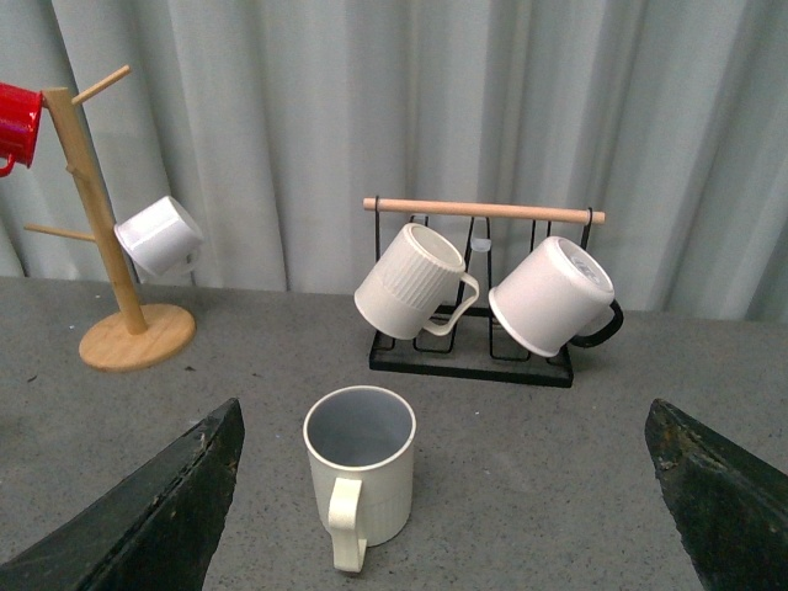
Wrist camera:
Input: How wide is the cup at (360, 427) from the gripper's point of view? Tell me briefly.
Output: Somewhere near 2.8 in.
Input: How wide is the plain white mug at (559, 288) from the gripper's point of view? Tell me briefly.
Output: Somewhere near 4.3 in.
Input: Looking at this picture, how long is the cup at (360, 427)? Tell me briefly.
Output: That's around 4.8 in.
